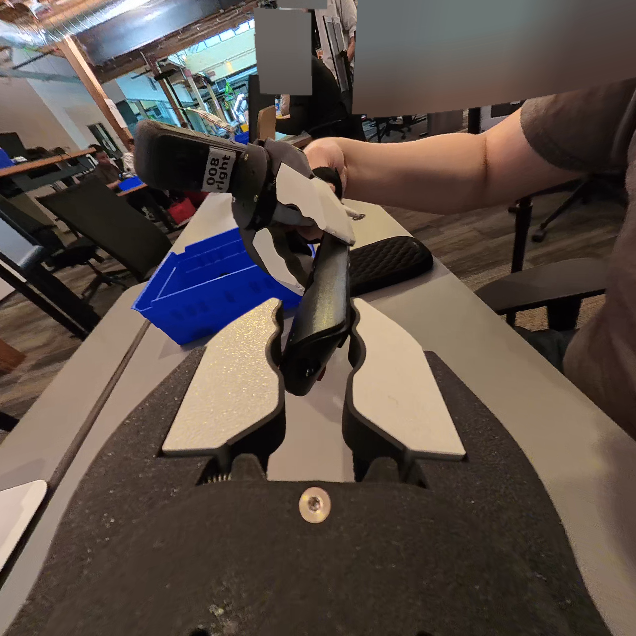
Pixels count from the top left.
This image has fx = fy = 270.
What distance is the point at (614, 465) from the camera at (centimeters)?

About 19.6 centimeters

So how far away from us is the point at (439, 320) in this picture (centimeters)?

About 34.9 centimeters

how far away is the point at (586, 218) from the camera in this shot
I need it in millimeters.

About 1530 millimeters

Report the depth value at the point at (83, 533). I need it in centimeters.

About 4.8 centimeters

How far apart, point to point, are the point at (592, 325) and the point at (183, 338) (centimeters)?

About 57.2 centimeters

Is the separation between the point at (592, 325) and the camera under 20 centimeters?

No

